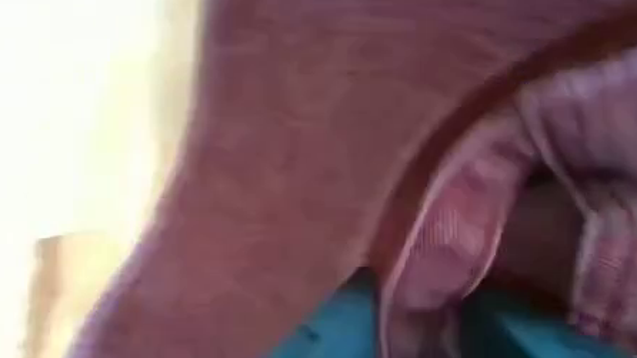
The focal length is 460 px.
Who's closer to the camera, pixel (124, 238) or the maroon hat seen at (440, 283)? The maroon hat seen at (440, 283) sits closer.
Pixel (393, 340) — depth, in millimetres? About 93 mm from the camera.
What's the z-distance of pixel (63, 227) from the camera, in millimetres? Depth: 196 mm.
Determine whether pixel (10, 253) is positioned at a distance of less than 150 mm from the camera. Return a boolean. false
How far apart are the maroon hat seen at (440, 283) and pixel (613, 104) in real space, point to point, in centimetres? The distance is about 5.1 cm.
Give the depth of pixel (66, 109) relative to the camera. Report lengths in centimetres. 21.8 cm.
